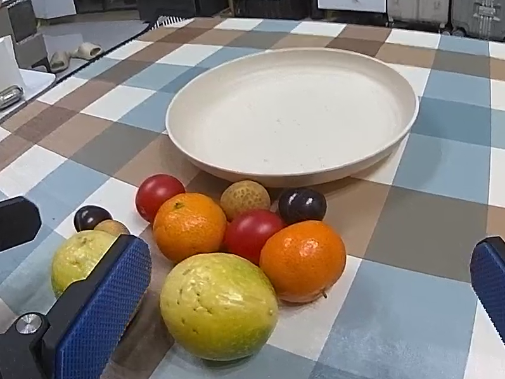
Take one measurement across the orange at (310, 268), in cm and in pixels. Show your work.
Real size: about 3.6 cm
Opposite edges: (286, 227), (324, 292)
Size in pixels = sqrt((324 - 286)^2 + (292 - 227)^2) = 75 px
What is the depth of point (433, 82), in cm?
39.1
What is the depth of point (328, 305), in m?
0.185
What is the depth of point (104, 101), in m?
0.399
